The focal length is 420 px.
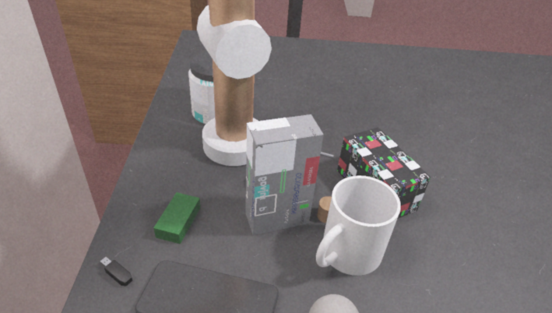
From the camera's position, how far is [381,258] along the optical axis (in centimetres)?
53.0

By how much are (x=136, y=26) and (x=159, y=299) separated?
1.429m

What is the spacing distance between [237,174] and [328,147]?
16.7cm

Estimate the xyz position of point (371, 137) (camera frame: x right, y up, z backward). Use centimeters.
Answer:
(14.4, 2.9, -63.2)

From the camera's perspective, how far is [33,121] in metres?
1.053

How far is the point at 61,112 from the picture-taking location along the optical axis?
119.0cm

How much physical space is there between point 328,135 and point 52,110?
79.4 centimetres

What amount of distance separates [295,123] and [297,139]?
2.7 cm

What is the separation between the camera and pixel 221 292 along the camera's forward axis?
496 millimetres

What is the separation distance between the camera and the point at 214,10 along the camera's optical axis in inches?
20.91

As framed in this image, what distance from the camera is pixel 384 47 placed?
3.336ft

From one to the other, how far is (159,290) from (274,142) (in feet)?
0.710

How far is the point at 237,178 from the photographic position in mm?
650

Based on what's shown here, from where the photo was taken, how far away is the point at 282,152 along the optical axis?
485 mm

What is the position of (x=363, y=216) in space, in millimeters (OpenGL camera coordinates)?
(118, -82, -571)

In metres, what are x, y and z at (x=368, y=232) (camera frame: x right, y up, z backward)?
(0.105, -0.086, -0.476)

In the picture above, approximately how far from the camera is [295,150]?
49.0cm

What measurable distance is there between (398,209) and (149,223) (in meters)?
0.326
